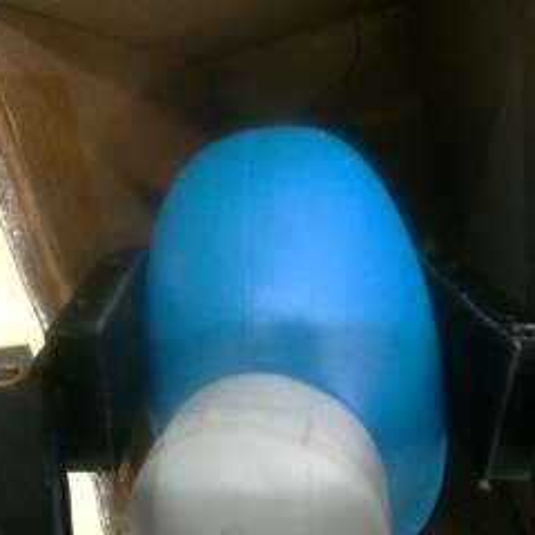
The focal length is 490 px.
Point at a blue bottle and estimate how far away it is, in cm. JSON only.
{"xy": [286, 290], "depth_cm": 7.7}
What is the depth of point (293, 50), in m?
0.217
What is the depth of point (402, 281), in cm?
8.2
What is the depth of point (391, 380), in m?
0.076
